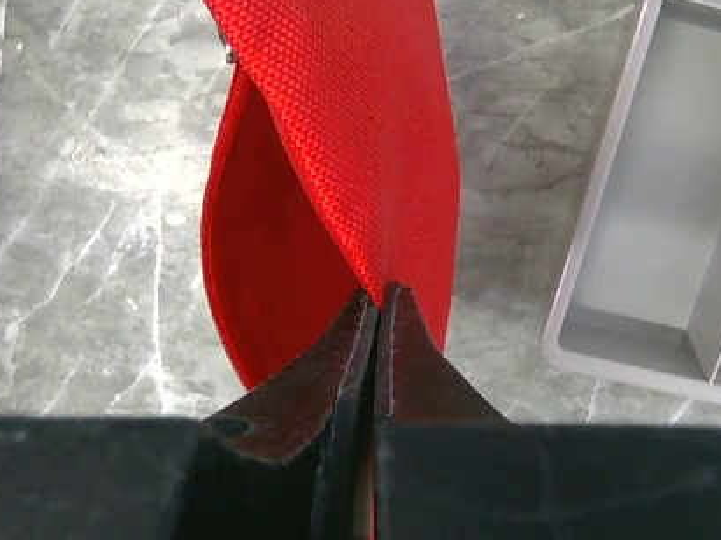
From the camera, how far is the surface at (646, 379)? 27.7 centimetres
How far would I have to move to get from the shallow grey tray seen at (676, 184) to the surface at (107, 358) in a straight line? 27.0 centimetres
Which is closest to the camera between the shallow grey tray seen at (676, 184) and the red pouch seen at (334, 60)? the red pouch
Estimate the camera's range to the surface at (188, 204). 30.8 centimetres
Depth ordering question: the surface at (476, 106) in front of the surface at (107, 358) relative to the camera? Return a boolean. true
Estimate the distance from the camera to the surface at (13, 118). 30.4 centimetres
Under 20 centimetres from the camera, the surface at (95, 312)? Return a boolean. false
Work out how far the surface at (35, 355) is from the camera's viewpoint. 34.0 centimetres
